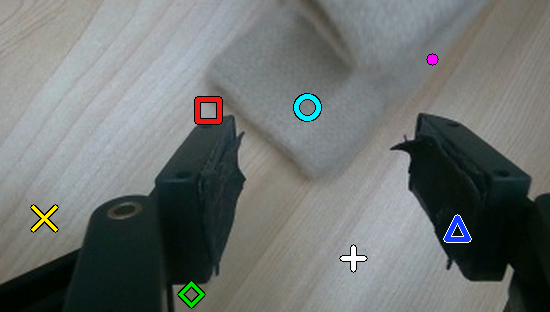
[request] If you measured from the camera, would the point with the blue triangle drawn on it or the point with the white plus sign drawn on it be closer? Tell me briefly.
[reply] Pretty sure it's the point with the blue triangle drawn on it.
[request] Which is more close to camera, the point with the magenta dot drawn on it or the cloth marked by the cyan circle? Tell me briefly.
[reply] The cloth marked by the cyan circle, I think.
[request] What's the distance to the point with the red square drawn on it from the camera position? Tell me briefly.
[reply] Looks like 17.6 cm.
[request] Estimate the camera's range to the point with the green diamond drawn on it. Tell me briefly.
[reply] The camera is 15.5 cm from the point with the green diamond drawn on it.
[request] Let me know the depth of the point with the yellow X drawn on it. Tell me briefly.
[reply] 15.7 cm from the camera.
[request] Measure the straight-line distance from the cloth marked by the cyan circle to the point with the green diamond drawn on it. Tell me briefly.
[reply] About 9.4 cm, straight-line.
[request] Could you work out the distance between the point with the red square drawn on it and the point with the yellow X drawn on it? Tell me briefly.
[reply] It's about 8.1 cm.
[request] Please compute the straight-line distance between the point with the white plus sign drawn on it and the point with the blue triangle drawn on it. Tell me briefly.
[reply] They're about 8.9 cm apart.
